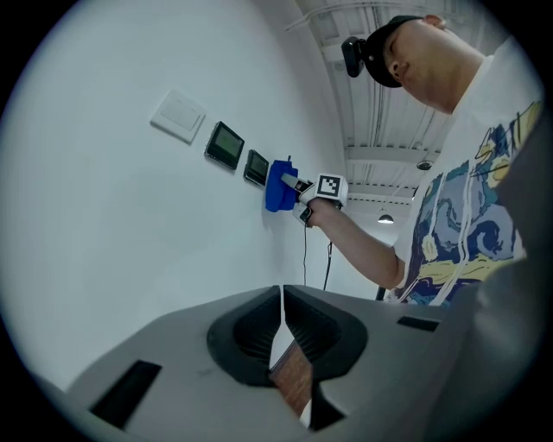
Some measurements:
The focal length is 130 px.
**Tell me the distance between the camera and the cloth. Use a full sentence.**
The scene depth at the cloth is 15.5 inches.

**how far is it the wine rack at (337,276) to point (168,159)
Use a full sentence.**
I don't see the wine rack anywhere in the frame.

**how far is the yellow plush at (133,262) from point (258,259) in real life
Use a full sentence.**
I can't find the yellow plush in this picture.

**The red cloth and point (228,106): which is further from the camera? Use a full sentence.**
I can't tell, because I don't see any red cloth.

